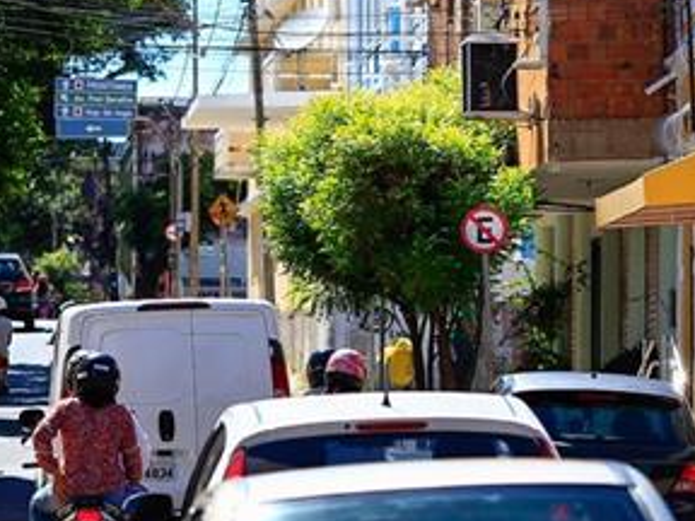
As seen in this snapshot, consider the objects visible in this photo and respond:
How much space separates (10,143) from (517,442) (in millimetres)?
30970

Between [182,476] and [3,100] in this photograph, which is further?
[3,100]

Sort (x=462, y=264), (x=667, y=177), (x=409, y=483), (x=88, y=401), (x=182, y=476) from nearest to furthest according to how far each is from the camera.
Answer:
(x=409, y=483), (x=88, y=401), (x=182, y=476), (x=667, y=177), (x=462, y=264)

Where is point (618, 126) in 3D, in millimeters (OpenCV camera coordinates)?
(3569, -1761, 37214)

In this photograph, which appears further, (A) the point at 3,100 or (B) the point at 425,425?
(A) the point at 3,100

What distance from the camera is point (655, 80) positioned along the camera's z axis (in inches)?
1440

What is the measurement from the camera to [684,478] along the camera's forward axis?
18055 mm

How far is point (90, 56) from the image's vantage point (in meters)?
49.3

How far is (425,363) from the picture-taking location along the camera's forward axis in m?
40.5

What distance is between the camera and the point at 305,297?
4070 centimetres

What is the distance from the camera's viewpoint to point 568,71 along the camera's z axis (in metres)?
36.9

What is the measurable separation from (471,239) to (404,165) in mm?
6584

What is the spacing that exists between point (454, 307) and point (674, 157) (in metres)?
4.34

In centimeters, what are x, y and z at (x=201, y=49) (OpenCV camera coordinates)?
(-308, -446, 5993)

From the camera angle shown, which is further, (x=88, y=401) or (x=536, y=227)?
(x=536, y=227)

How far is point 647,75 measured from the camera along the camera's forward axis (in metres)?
36.9

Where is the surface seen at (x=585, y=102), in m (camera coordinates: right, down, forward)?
(3.12, -2.07, 37.13)

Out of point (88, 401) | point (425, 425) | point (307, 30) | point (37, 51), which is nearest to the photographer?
point (425, 425)

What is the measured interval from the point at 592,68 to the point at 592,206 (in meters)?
4.04

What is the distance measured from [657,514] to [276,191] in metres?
33.0

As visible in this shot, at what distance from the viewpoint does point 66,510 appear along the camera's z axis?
14937mm

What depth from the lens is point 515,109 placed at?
124 feet

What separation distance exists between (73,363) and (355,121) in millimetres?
22104
